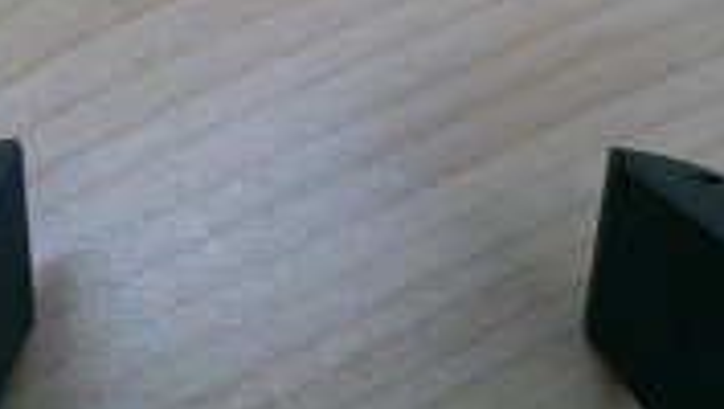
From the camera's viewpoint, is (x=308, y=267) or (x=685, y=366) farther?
(x=308, y=267)

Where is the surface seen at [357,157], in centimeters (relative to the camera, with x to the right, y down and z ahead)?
(-0.1, -0.6, 11.7)

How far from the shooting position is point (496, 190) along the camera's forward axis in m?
0.118

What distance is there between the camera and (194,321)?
10.4cm

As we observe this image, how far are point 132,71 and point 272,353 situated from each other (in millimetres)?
43

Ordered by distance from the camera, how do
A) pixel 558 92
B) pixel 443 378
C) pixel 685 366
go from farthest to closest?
pixel 558 92 → pixel 443 378 → pixel 685 366

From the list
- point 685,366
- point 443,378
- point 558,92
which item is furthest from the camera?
point 558,92

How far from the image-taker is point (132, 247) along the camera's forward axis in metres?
0.107

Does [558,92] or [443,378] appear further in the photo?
[558,92]

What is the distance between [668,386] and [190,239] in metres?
0.055

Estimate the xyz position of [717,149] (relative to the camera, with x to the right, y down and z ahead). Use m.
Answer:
(0.046, -0.008, 0.126)

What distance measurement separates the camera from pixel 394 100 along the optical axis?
4.80 inches

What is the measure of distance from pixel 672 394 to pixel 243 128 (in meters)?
0.061

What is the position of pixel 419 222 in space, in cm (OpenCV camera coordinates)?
(0.7, 0.2, 11.4)

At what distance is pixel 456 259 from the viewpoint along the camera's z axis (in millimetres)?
113

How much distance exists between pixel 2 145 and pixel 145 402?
34mm

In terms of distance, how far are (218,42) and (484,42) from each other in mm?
38

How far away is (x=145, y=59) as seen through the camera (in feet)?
0.390

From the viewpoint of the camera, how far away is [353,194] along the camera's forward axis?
115 millimetres

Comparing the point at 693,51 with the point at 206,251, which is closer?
the point at 206,251

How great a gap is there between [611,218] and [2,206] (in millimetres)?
59

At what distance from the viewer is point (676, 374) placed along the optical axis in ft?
0.264

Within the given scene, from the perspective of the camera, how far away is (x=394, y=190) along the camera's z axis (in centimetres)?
11.6
